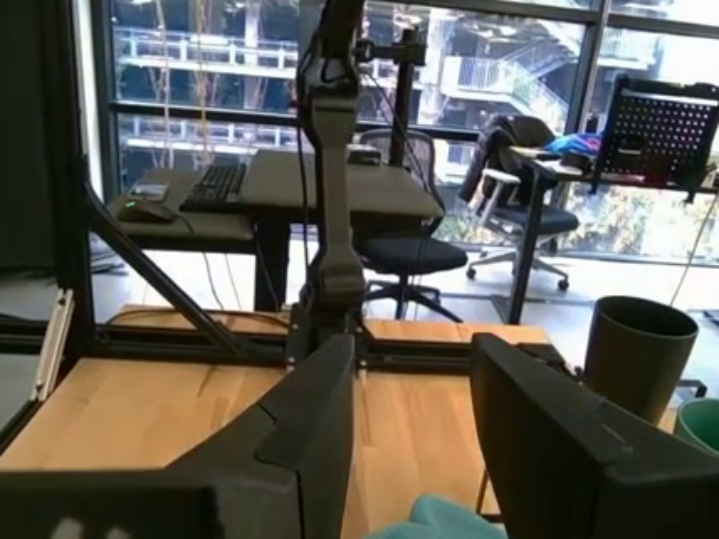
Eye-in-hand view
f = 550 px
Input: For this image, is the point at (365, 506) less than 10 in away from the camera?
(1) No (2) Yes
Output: 1
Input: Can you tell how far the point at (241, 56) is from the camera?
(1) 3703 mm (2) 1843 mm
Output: 1
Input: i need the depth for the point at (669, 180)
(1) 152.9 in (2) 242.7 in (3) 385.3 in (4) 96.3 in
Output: 4
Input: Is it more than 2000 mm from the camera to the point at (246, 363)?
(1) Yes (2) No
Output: 2
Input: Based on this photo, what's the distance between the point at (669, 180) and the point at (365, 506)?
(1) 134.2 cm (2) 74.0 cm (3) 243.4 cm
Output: 3
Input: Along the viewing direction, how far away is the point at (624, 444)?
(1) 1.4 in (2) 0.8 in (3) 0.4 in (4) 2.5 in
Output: 4
